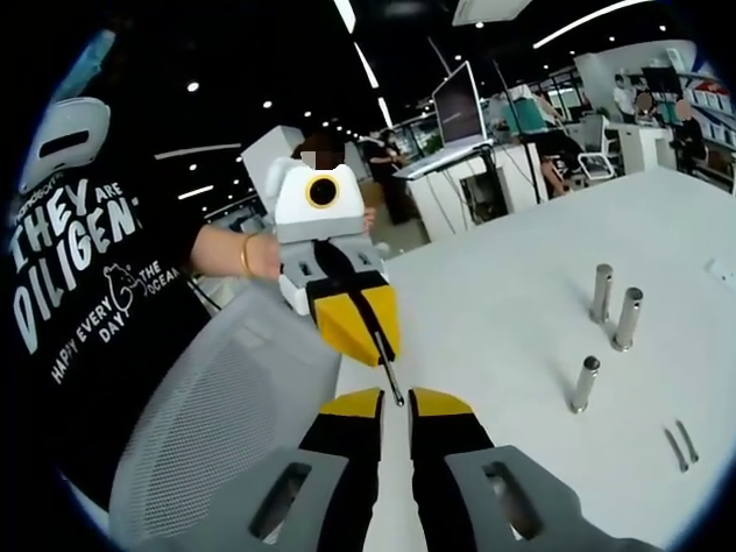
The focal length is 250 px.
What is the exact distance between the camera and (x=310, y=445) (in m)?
0.061

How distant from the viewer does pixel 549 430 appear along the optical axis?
0.424 feet

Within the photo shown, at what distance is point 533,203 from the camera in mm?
1682

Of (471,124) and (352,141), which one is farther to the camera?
(352,141)

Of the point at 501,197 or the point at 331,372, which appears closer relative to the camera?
the point at 331,372

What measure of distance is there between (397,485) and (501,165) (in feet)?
6.987

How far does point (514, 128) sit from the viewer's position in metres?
1.305

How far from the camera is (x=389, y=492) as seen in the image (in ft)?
0.485

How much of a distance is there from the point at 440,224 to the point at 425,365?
190.3 cm

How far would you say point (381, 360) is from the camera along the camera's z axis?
4.42 inches

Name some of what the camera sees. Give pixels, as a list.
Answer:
- cotter pin (388, 370)

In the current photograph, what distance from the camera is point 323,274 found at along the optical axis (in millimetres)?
162

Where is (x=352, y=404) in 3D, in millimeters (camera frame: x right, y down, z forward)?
(-7, 52, 91)

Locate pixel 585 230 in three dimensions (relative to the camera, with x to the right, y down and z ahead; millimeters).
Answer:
(395, -87, 317)

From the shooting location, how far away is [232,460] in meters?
0.176

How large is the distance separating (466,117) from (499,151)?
54.63 inches

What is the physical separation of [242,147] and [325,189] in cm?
477.4
